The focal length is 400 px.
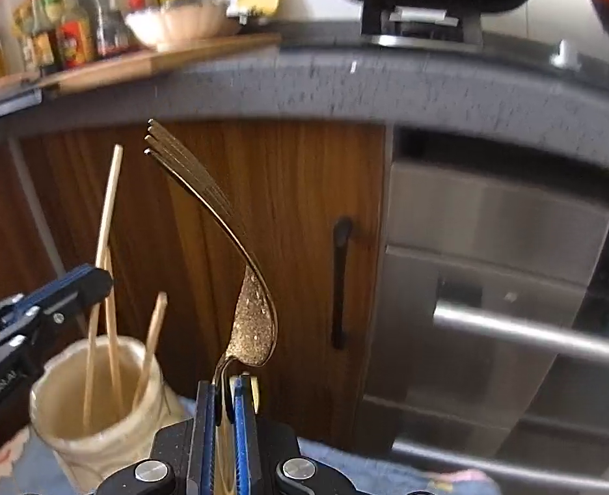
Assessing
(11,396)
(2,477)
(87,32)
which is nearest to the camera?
(11,396)

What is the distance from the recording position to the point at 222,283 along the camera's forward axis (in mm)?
445

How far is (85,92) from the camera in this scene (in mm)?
328

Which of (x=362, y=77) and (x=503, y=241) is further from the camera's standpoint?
(x=503, y=241)

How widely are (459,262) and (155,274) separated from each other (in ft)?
1.150

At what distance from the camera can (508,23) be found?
25.05 inches

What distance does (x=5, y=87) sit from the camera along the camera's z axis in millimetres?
404

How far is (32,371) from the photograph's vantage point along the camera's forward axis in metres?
0.129

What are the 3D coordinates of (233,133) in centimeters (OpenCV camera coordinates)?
(-5.9, -10.2, 34.3)

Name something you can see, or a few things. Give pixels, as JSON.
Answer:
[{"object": "gold fork", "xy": [250, 283]}, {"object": "steel oven", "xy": [552, 320]}]

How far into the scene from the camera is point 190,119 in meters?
0.347

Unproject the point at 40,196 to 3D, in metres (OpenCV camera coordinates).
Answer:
(-0.365, -0.082, 0.473)

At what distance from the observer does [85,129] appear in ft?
1.271

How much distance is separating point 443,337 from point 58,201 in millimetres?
502

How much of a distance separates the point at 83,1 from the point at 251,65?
66.3cm

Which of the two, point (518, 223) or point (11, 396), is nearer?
point (11, 396)

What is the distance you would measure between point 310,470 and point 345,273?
31.0 centimetres

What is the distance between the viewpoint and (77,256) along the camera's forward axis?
1.684 feet
